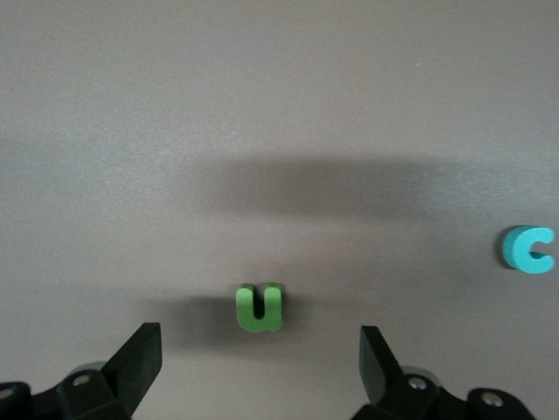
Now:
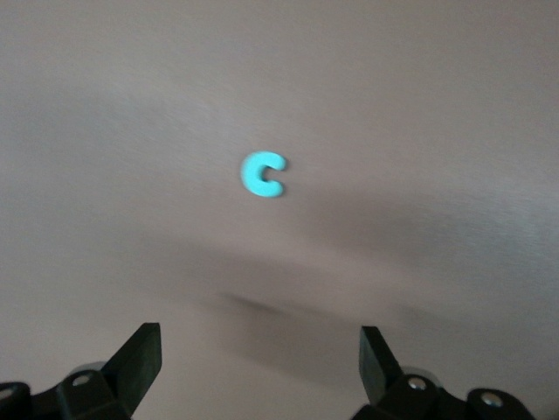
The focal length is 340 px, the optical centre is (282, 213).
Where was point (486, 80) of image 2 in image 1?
out of view
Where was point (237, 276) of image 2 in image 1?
[506, 357]
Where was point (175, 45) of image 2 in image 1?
[406, 133]
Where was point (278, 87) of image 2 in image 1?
[523, 158]
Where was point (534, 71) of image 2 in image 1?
out of view
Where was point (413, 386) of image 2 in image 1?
on the gripper
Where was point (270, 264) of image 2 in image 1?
[539, 336]
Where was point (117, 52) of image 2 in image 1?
[340, 152]
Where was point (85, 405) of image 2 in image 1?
on the gripper
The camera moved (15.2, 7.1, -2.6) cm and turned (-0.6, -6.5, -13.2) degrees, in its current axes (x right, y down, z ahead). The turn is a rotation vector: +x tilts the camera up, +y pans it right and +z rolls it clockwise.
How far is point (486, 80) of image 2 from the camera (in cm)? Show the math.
In image 1: out of view, so can't triangulate
Depth by eye ≈ 17.4 cm
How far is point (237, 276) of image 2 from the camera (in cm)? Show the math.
In image 1: (506, 357)
Lens distortion: small
Without the rotation = (506, 357) rotated by (0.6, 6.5, 13.2) degrees = (521, 420)
Disparity in x = 521 - 237 = 284 px
Pixels from centre = 521 - 282 = 239 px
Depth = (focal length * move right - pixels from centre * move ahead) / disparity = (340 * 15.2 - 239 * (-2.6)) / 284 = (5168 - (-621.4)) / 284 = 5789.4 / 284 = 20.4 cm
